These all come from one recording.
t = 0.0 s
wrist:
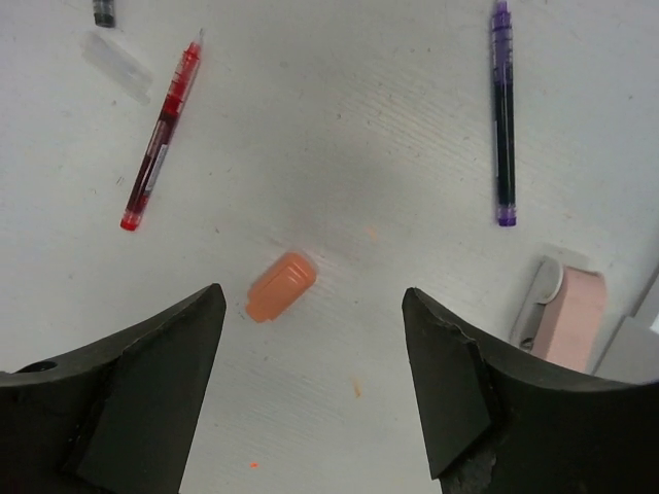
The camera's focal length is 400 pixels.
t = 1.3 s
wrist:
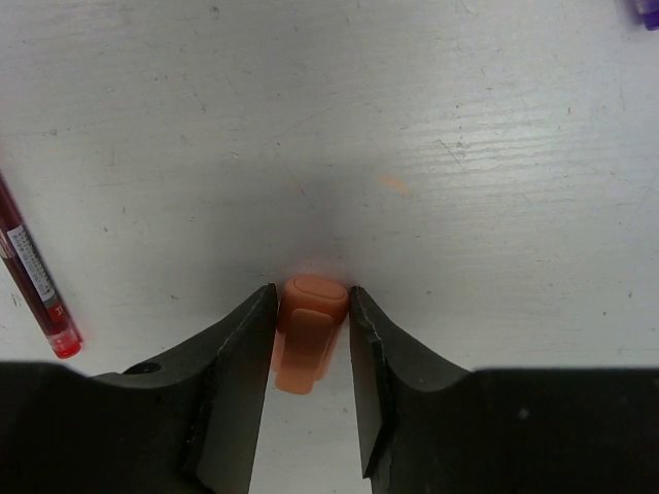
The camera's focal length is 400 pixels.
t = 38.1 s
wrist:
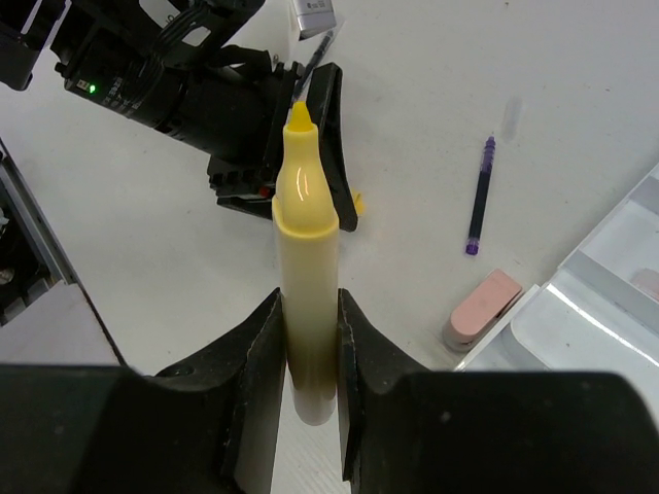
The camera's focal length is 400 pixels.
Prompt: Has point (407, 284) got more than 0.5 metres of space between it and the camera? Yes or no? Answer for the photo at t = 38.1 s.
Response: No

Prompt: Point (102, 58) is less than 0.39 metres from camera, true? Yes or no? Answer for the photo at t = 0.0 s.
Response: Yes

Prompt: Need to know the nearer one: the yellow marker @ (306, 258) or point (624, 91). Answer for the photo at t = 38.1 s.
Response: yellow marker @ (306, 258)

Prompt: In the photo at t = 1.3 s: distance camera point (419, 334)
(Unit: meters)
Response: 0.156

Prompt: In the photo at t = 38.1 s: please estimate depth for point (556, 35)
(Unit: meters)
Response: 0.400

